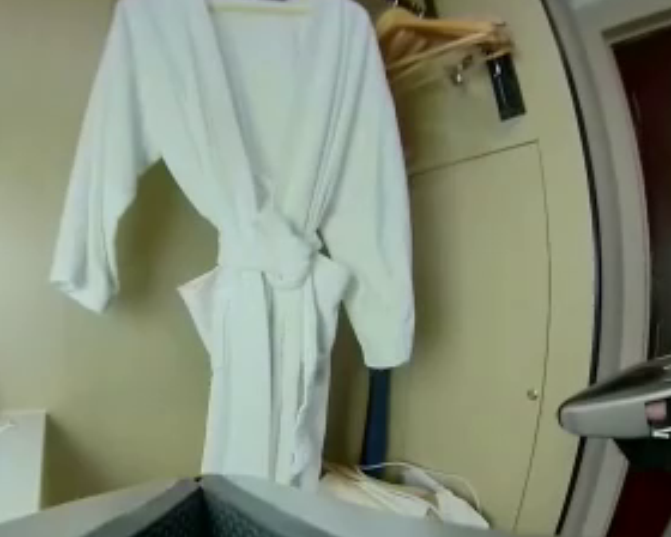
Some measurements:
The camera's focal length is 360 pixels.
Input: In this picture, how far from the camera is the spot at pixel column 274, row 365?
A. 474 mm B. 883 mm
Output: A
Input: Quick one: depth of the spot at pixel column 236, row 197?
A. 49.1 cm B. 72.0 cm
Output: A
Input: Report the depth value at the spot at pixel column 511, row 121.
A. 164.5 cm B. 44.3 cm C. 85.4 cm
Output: C
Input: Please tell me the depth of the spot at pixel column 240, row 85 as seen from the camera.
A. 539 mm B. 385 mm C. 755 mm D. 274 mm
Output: A
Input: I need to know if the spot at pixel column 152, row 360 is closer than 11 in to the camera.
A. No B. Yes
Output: A
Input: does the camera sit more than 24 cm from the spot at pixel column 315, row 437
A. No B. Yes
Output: B
